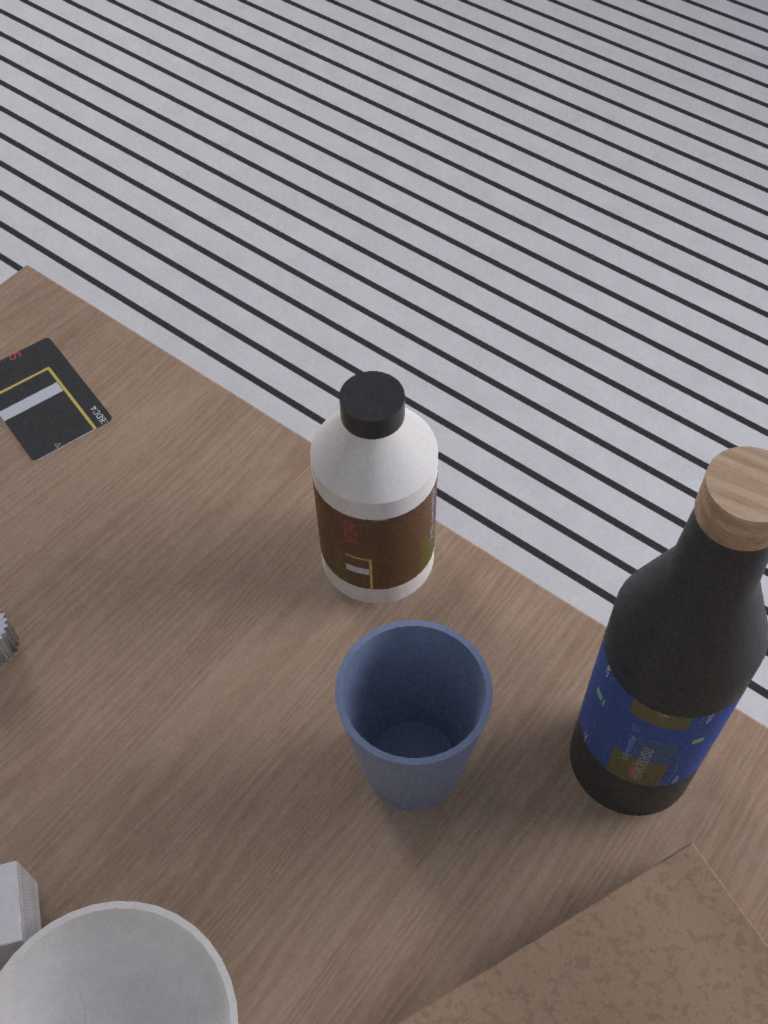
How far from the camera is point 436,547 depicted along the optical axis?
0.614 m

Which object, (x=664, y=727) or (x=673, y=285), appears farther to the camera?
(x=673, y=285)

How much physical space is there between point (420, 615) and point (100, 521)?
0.192 m

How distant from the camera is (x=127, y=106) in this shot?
203.5 centimetres

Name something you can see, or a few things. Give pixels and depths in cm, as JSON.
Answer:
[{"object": "card", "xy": [46, 400], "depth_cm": 67.8}, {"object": "cup", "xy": [413, 709], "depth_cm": 54.2}]

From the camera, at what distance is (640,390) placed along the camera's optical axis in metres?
1.630

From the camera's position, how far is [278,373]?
1.660 metres

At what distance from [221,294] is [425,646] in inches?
53.14

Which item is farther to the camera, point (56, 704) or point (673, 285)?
point (673, 285)

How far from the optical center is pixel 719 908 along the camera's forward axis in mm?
475

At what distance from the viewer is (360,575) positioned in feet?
1.877

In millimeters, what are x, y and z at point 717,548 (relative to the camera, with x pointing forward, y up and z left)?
(363, -12, -110)

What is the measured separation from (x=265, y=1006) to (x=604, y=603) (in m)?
1.010

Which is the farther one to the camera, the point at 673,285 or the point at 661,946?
the point at 673,285

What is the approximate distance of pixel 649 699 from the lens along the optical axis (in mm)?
429

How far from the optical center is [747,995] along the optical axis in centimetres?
45.5

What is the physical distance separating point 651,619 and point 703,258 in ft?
4.954

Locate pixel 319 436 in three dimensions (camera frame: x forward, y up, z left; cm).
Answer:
(53.1, 3.6, 3.1)
